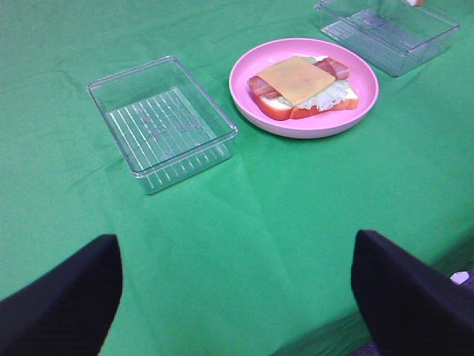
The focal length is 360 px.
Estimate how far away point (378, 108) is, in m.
0.527
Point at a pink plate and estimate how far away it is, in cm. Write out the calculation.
Location: (329, 122)
Edges: (229, 88), (378, 88)
Size in pixels = 378 − 229 = 149 px
True size ≈ 20.7 cm
Distance from the camera = focal length × true size ÷ size in pixels = 360 × 20.7 ÷ 149 = 50.0 cm
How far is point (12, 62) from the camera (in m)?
0.632
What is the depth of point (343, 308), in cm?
35.4
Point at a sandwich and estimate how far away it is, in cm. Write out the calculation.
Location: (298, 87)
Edges: (252, 95), (347, 78)
Size in pixels = √((347 − 252)² + (95 − 78)²) = 97 px
True size ≈ 14.2 cm
Distance from the camera = focal length × true size ÷ size in pixels = 360 × 14.2 ÷ 97 = 52.7 cm
